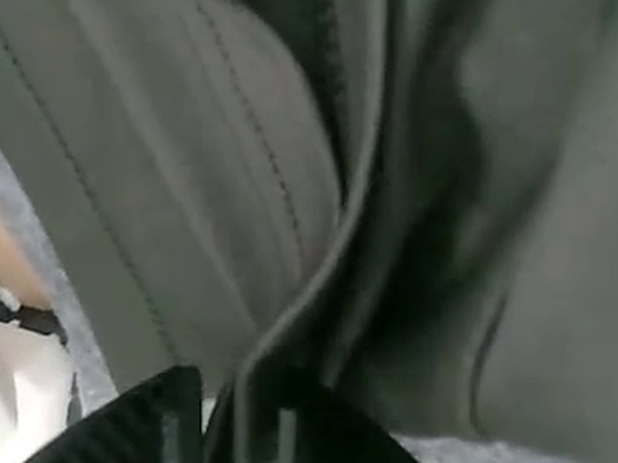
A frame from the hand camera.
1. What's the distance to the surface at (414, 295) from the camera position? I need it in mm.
About 123 millimeters from the camera.
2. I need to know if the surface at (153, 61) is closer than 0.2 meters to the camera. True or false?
true
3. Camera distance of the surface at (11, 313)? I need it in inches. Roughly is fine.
8 inches, roughly.
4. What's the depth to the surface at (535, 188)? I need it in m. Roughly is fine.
About 0.11 meters.
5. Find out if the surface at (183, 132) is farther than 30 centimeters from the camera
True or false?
false
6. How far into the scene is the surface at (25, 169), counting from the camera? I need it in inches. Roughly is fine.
I'd estimate 6 inches.
